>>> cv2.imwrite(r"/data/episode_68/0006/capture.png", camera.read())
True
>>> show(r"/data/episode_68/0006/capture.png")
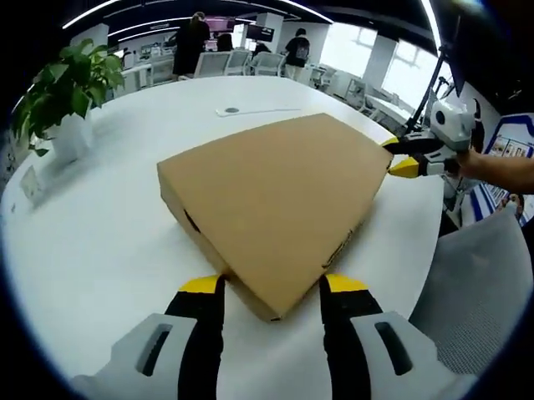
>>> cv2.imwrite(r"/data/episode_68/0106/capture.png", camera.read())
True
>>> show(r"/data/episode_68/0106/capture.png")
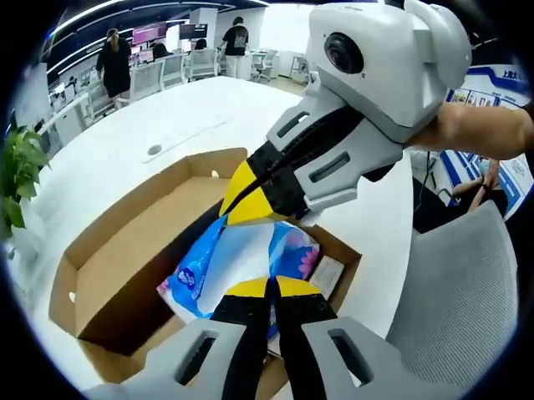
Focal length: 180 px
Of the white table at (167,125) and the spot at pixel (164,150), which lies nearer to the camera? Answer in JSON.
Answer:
{"result": "spot at pixel (164,150)"}
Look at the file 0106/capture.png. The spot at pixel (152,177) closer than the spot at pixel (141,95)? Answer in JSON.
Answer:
{"result": true}
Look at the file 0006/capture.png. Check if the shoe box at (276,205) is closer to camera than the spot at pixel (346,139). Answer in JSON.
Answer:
{"result": true}
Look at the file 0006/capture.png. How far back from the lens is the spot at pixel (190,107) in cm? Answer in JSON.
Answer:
{"result_cm": 44.5}
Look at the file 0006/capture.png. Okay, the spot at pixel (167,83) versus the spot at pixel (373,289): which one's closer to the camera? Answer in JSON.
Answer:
{"result": "spot at pixel (373,289)"}
